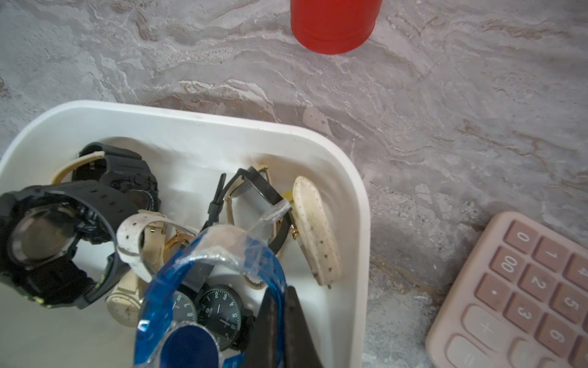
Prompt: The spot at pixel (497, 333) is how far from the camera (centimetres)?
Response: About 13.2 cm.

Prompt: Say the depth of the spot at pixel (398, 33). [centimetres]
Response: About 21.4 cm.

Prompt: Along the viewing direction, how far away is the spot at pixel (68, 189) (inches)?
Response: About 4.8 in.

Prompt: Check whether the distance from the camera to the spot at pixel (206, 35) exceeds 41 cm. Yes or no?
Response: No.

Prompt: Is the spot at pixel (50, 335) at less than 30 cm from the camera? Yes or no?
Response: Yes.

